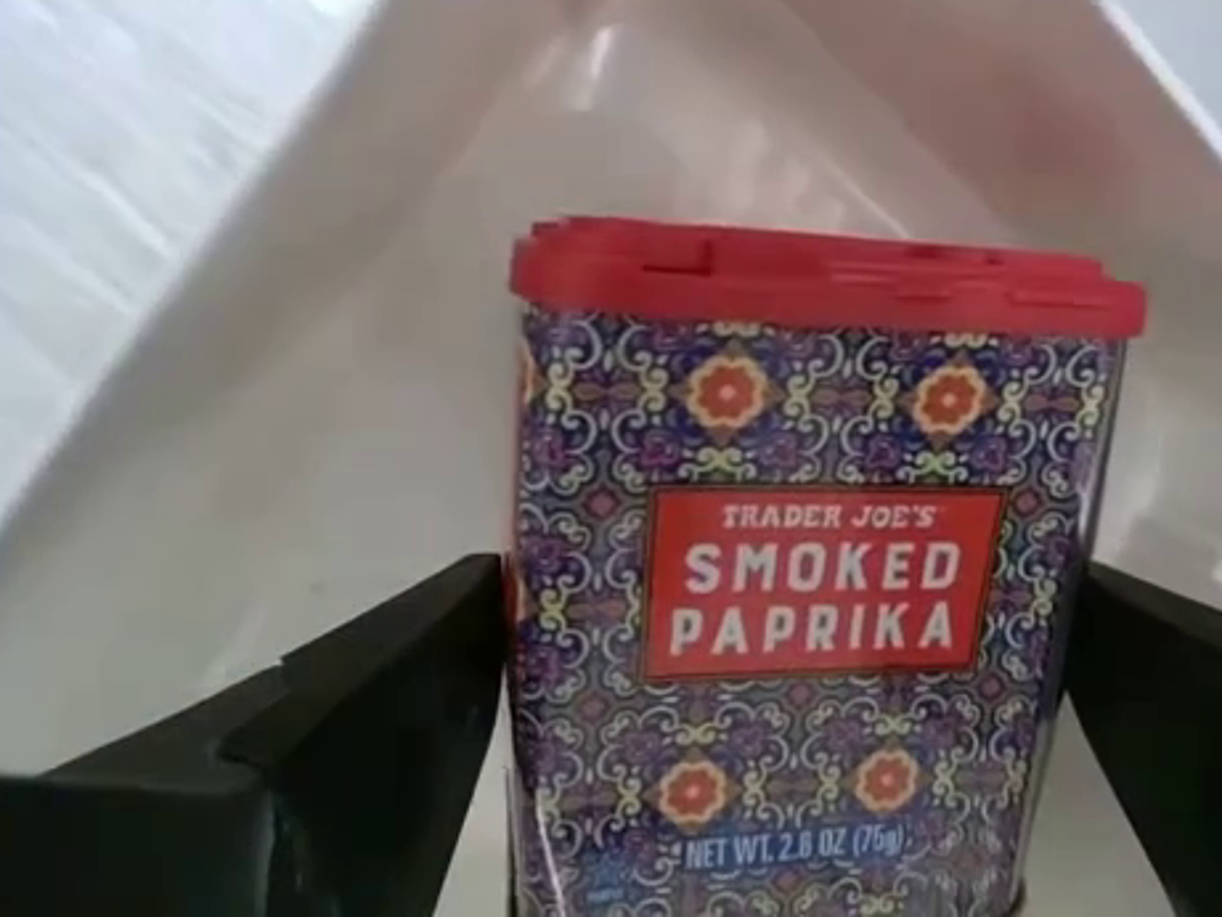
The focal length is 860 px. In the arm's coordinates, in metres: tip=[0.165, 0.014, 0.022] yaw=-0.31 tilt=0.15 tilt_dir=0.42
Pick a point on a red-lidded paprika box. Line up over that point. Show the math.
Red-lidded paprika box: pixel (812, 573)
Spot straight below the gripper: (785, 594)
Offset right in the image ≈ -0.001 m
Offset up in the image ≈ 0.011 m
Image right, in the arm's axes = (cos(yaw), sin(yaw)) = (cos(-0.31), sin(-0.31)) = (0.952, -0.305)
Image up, in the arm's axes = (-sin(yaw), cos(yaw)) = (0.305, 0.952)
Move = offset right × image right + offset up × image up = -0.001 × (0.952, -0.305) + 0.011 × (0.305, 0.952) = (0.002, 0.011) m
Target = tip + move = (0.165, 0.014) + (0.002, 0.011) = (0.167, 0.025) m
Distance to move = √(0.002² + 0.011²) = 0.011 m
Lined up before moving (within 0.02 m)? 0.011 < 0.02, so yes
